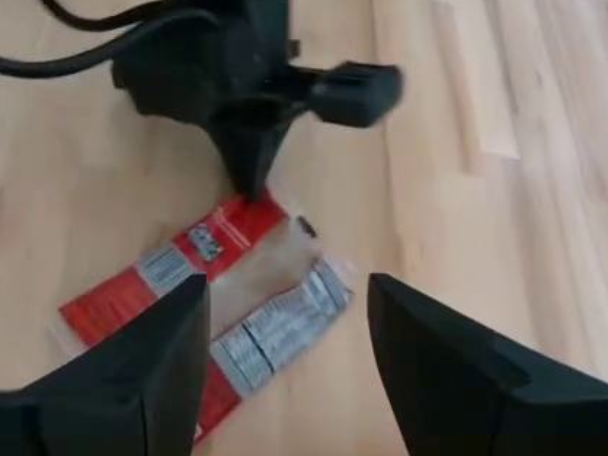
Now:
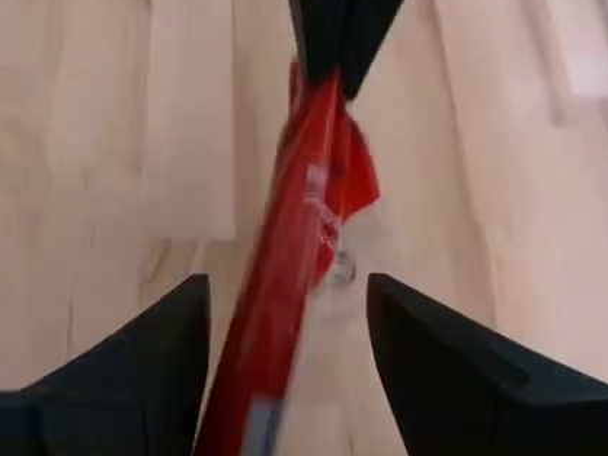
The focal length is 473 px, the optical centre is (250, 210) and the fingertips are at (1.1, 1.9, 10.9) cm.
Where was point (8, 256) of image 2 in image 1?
[48, 224]
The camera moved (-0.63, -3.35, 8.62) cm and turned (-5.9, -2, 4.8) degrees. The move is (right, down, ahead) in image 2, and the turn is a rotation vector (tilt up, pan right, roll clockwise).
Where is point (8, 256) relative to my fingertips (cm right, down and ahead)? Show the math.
Match in image 1: (48, 224)
Lens distortion: small
With the camera's turn undone = (48, 224) rotated by (5.9, 2, -4.8) degrees = (67, 191)
Parallax in y = 191 - 256 = -65 px
Pixels from centre = 191 - 210 = -19 px
Depth = (focal length × move down - pixels from centre × move ahead) / parallax = (473 × (-3.35) - (-19) × 8.62) / (-65) = (-1584.55 - (-163.78)) / (-65) = -1420.77 / (-65) = 21.9 cm
Right of the camera ≈ -11.4 cm
Down from the camera ≈ 2.2 cm
From the fingertips = (right, down, depth) - fingertips = (-11.4, 2.2, 21.9) - (1.1, 1.9, 10.9) = (-12.5, 0.3, 11.0) cm
Between the fingers? no
